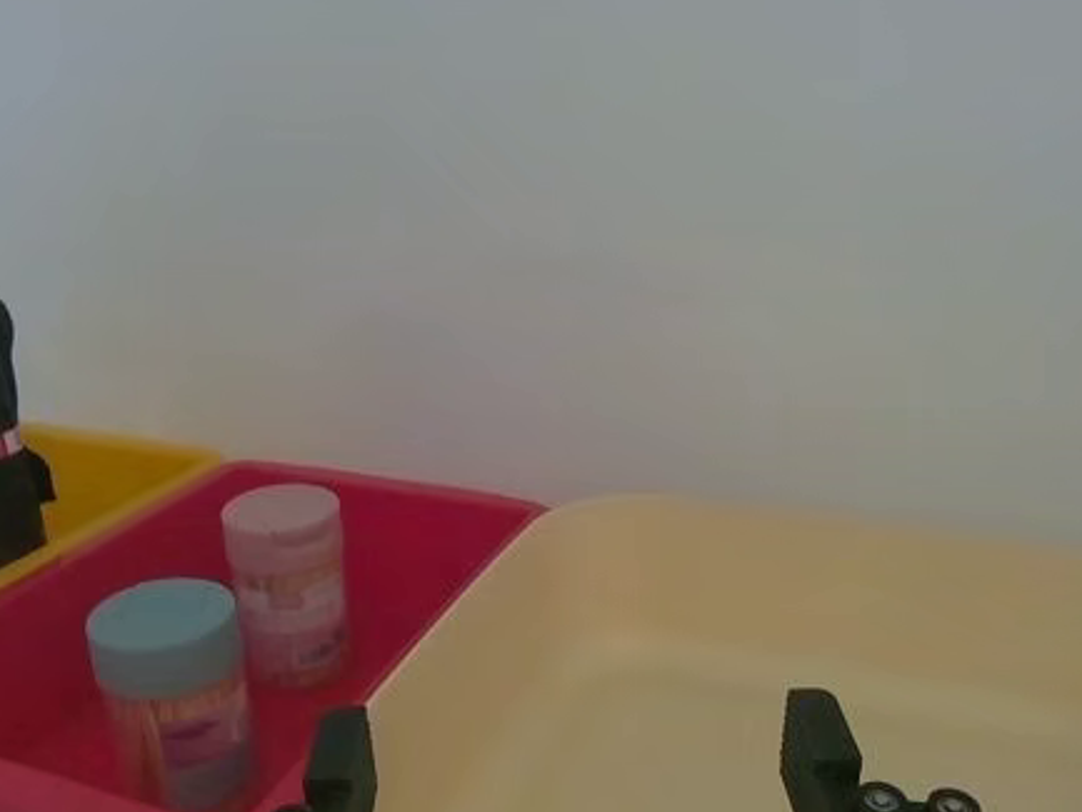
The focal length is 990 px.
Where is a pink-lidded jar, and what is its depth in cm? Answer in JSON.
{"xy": [281, 530], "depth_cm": 39.8}
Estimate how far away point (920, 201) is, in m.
0.415
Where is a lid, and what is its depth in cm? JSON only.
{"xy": [166, 638], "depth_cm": 32.1}
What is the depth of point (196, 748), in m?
0.335
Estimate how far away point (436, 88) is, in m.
0.467
